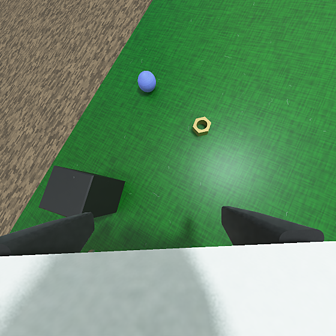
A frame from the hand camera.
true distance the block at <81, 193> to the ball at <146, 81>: 0.207 m
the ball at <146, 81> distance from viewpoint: 0.230 m
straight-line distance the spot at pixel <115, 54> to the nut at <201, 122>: 1.448 m
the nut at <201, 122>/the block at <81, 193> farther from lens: the nut
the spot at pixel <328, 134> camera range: 0.189 m
